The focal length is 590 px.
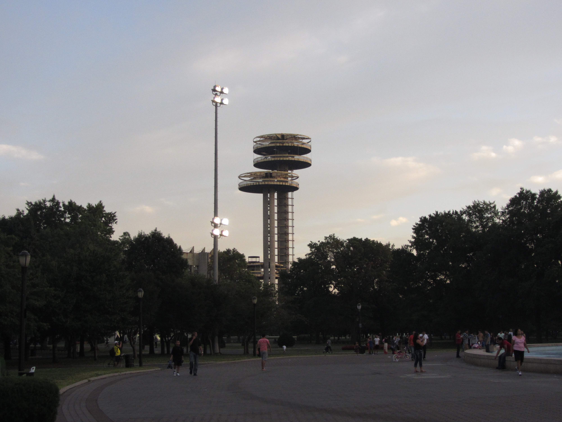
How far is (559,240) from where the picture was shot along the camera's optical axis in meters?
51.3

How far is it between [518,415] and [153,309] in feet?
121

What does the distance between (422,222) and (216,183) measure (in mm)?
31927

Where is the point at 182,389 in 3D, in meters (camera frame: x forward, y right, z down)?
(17.95, -3.01, 5.44)

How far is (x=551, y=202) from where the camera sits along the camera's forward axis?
58750 mm

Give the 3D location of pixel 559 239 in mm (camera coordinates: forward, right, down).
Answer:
(51312, 24296, 2478)

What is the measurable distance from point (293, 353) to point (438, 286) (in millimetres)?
26162

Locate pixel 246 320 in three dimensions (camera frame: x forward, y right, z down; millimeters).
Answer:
(52344, -3064, 9718)

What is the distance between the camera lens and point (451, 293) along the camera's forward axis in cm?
6731

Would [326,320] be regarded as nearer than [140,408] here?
No

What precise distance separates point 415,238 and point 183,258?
2835 cm

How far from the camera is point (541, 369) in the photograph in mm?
21703

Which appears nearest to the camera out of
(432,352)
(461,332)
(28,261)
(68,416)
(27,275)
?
(68,416)

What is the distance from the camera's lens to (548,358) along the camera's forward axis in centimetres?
2180

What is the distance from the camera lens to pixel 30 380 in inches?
383

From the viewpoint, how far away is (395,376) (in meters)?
22.7

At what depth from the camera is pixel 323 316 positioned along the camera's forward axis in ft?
261

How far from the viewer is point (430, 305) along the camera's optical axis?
70.1 m

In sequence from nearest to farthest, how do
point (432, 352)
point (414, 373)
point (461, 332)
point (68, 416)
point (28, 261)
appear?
point (68, 416)
point (28, 261)
point (414, 373)
point (432, 352)
point (461, 332)

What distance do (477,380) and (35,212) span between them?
6523 centimetres

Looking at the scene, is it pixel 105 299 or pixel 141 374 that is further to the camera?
pixel 105 299

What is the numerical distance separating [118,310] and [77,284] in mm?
3180

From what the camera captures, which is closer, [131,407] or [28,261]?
[131,407]
